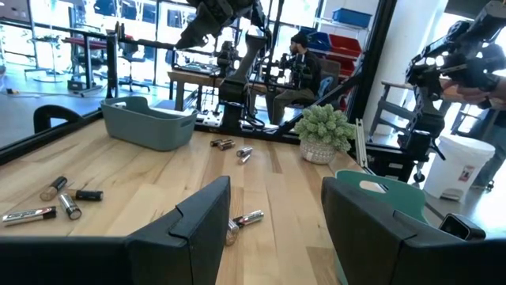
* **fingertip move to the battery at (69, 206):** 9.3 in left, 4.7 in down, 6.6 in forward
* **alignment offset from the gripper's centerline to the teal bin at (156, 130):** 7.8 in left, 3.3 in down
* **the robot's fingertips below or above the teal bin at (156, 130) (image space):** below
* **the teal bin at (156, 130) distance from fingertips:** 16.8 in
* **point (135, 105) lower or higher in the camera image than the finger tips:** higher
